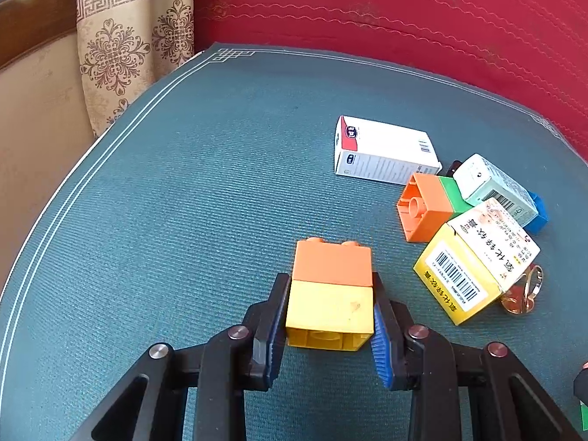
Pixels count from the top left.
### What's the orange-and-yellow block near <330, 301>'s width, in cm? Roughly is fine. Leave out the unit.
3

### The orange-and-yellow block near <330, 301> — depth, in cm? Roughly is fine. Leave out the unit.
9

